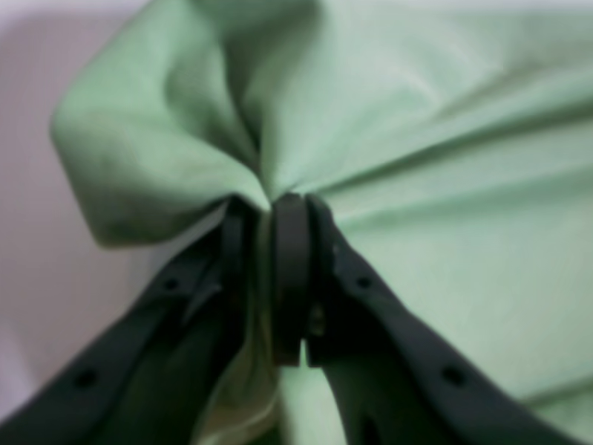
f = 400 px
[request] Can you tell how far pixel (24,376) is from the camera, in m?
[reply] 0.135 m.
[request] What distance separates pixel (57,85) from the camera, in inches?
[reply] 5.5 in.
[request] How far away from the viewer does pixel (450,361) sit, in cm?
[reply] 6.6 cm.
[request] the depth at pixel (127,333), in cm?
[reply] 6.8 cm.
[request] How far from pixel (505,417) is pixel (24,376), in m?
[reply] 0.151 m.
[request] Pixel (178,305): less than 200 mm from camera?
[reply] Yes.
